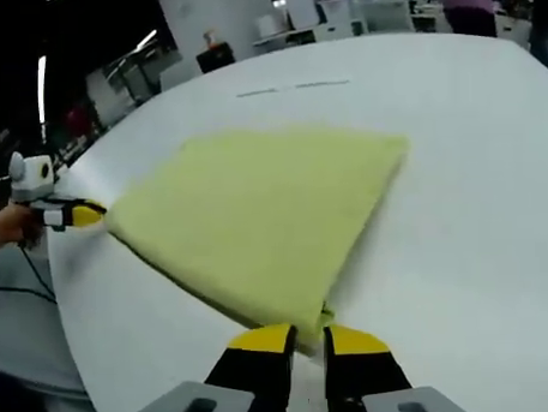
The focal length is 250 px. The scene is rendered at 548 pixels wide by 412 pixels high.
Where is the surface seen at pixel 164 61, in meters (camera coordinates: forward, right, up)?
(3.926, -2.130, 2.676)

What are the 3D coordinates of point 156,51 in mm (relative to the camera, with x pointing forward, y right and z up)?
(3848, -2343, 2927)

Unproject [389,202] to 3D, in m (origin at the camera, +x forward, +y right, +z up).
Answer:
(0.184, 0.089, 0.003)

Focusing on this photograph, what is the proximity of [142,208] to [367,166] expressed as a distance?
0.909ft

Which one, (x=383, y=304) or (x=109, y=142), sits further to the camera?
(x=109, y=142)

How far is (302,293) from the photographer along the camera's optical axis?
0.14m

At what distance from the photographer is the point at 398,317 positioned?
0.394 ft

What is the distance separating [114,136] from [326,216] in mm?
1368

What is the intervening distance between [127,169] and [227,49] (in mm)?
2614

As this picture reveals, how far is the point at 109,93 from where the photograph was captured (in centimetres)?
409.4

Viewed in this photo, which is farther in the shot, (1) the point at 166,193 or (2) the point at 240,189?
(1) the point at 166,193

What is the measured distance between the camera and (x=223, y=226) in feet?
0.72

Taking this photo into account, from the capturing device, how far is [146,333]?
0.17 metres

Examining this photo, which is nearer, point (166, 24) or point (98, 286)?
point (98, 286)

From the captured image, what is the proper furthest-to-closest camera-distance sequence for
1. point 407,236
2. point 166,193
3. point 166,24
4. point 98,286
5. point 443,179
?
point 166,24
point 166,193
point 98,286
point 443,179
point 407,236

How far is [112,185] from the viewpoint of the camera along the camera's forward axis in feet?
1.62

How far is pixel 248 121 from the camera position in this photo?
1.364ft

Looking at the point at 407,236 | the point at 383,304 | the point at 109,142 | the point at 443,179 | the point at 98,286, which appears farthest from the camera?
the point at 109,142

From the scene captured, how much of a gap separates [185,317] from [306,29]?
2.62 metres

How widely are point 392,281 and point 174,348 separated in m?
0.16

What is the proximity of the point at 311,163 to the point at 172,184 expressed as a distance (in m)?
0.19

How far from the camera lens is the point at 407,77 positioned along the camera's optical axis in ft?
1.17

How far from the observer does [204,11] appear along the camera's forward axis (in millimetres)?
2285
